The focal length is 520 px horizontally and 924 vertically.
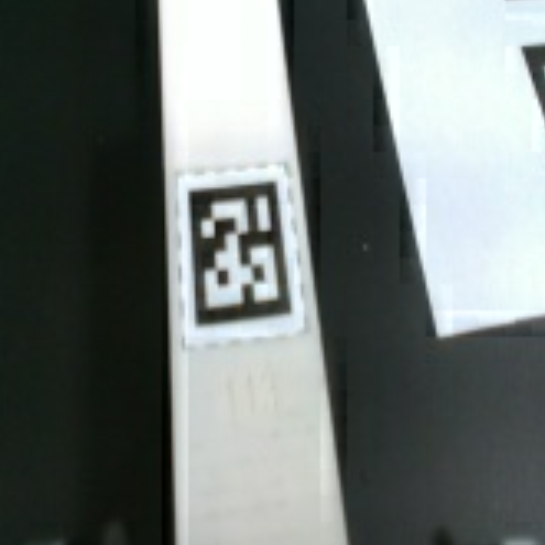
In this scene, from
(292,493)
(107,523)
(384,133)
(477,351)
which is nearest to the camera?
(292,493)

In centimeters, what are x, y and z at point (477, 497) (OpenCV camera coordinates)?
(4.9, 3.1, 12.8)

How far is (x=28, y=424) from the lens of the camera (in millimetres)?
122

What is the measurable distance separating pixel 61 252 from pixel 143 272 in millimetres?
22

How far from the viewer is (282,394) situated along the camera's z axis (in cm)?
9.8

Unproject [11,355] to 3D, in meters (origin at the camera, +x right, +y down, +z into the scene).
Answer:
(-0.065, 0.012, 0.127)

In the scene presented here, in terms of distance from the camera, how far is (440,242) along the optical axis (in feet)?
0.499

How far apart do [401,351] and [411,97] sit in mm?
54

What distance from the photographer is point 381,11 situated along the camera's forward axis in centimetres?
18.2

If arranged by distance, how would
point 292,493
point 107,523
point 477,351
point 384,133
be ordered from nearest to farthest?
point 292,493
point 107,523
point 477,351
point 384,133

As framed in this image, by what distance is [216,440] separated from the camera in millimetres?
94

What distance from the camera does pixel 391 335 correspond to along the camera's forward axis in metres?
0.140

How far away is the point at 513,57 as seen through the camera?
18.1 cm

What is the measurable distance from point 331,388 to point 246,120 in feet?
0.144

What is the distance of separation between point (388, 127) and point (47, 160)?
102 mm

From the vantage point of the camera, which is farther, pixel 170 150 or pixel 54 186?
pixel 54 186

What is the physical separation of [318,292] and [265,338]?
0.043 metres

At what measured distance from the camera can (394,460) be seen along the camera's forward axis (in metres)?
0.129

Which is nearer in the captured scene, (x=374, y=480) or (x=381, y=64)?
(x=374, y=480)

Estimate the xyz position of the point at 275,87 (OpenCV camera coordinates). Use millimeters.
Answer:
(1, -25, 125)

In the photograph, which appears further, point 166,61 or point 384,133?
point 384,133

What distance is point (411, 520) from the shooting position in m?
0.124

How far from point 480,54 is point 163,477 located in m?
0.131
